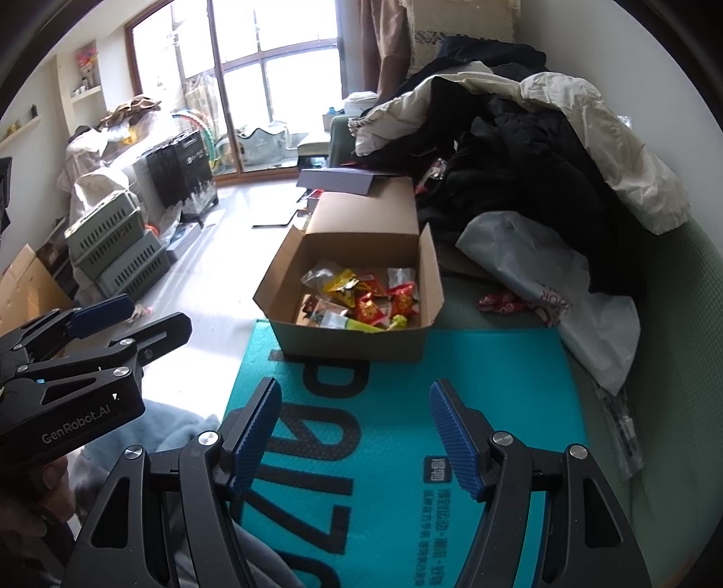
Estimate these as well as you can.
Q1. Less than 10 inches from the camera: is that where point (x=535, y=208) is? Reply YES or NO.
A1. NO

Q2. Please estimate how far point (x=346, y=321) lies from point (x=170, y=150). Give it in inches.
A2. approximately 67.1 inches

Q3. Is point (x=346, y=321) more in the foreground than point (x=319, y=100)? Reply YES or NO.
A3. YES

Q4. Depth ordering question: point (x=323, y=88) in front of point (x=170, y=150) relative to the camera? Reply YES or NO.
A4. NO

